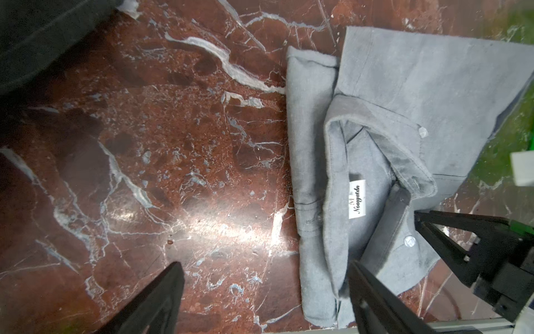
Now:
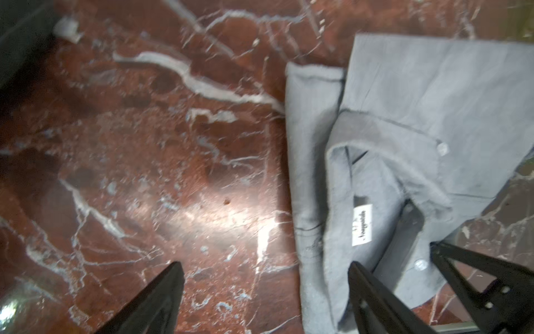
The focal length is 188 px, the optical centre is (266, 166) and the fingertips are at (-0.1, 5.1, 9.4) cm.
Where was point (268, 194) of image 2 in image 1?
[285, 179]
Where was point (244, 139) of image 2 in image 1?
[269, 125]
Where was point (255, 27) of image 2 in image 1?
[286, 30]
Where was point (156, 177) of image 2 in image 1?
[189, 151]
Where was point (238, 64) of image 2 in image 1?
[269, 58]
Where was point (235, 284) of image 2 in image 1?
[248, 265]
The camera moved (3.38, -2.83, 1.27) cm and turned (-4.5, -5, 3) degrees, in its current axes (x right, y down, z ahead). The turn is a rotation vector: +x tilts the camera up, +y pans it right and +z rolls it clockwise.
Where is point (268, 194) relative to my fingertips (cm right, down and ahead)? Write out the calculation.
Same point in image 1: (285, 179)
Lens distortion: small
Without the rotation = (285, 179) rotated by (4.5, 5, -3) degrees = (302, 163)
Shift in x = 302 - 268 = 34 px
Pixels from centre = 302 - 266 = 36 px
Depth = (focal length * move right - pixels from centre * move ahead) / shift = (188 * 3.38 - 36 * 1.27) / 34 = (635.44 - 45.72) / 34 = 589.72 / 34 = 17.3 cm
Right of the camera = (x - centre x) * depth / focal length = (268 - 266) * 17.3 / 188 = 0.2 cm
Down from the camera = (y - centre y) * depth / focal length = (194 - 166) * 17.3 / 188 = 2.6 cm
From the fingertips = (right, down, depth) - fingertips = (0.2, 2.6, 17.3) - (-0.1, 5.1, 9.4) = (0.3, -2.5, 7.9) cm
If I closed now, would that point be between the fingertips? no
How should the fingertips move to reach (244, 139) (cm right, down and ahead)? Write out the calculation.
Same point in image 1: (269, 125)
Lens distortion: small
Without the rotation = (269, 125) rotated by (4.5, 5, -3) degrees = (283, 108)
Shift in x = 283 - 244 = 39 px
Pixels from centre = 283 - 266 = 17 px
Depth = (focal length * move right - pixels from centre * move ahead) / shift = (188 * 3.38 - 17 * 1.27) / 39 = (635.44 - 21.59) / 39 = 613.85 / 39 = 15.7 cm
Right of the camera: about -1.8 cm
Down from the camera: about -2.1 cm
From the fingertips = (right, down, depth) - fingertips = (-1.8, -2.1, 15.7) - (-0.1, 5.1, 9.4) = (-1.7, -7.2, 6.3) cm
If I closed now, would that point be between the fingertips? no
